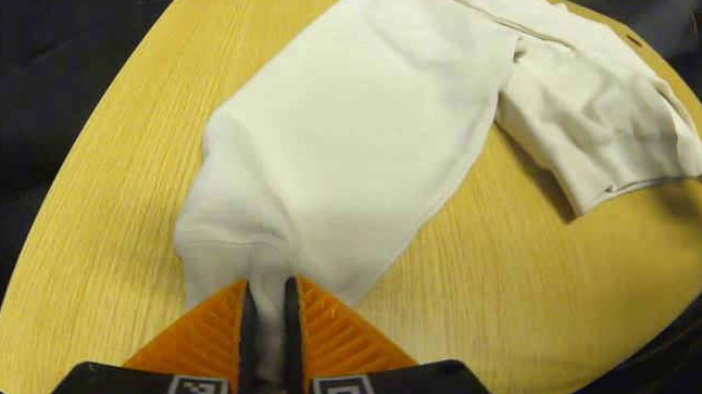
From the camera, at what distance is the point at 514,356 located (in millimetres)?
137

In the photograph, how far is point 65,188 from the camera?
0.143 m

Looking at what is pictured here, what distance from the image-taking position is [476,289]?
0.509 feet

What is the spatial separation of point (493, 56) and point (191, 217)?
0.244 meters

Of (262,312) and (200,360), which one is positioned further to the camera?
(262,312)

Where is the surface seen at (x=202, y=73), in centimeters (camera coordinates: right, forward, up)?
(-10.2, 21.1, 9.7)

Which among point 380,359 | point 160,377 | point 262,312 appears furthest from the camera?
point 262,312

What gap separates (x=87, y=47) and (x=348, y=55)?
1.898ft

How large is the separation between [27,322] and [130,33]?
685mm

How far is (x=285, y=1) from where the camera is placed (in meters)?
0.289

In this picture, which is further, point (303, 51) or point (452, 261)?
point (303, 51)

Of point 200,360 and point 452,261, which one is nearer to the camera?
point 200,360

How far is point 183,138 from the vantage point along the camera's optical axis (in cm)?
17.7

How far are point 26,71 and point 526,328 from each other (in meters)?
0.751

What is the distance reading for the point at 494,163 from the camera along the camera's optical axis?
20.3cm

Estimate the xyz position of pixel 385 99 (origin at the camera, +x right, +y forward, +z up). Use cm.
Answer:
(2.3, 20.9, 6.8)

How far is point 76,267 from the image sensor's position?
0.404 feet

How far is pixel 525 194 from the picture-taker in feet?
0.634

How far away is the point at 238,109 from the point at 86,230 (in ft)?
0.372

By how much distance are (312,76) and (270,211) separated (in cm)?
11.0

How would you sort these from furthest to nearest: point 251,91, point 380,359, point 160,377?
1. point 251,91
2. point 380,359
3. point 160,377

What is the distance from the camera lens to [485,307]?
0.150 m

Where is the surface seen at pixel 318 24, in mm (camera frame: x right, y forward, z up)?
(-21, 243, 154)
